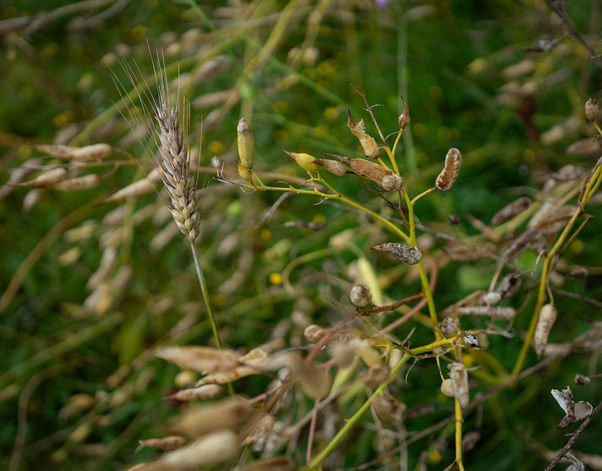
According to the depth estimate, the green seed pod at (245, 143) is 337 millimetres from the camera.
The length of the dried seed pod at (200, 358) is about 34 millimetres.
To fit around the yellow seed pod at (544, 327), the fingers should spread 8 millimetres.
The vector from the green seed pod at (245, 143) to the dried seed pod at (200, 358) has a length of 108 millimetres.
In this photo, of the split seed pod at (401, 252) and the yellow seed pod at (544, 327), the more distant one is the yellow seed pod.
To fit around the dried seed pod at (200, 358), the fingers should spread 10 millimetres.
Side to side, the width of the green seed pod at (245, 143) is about 8 millimetres.
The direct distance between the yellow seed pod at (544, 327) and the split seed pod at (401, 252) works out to 105 millimetres.
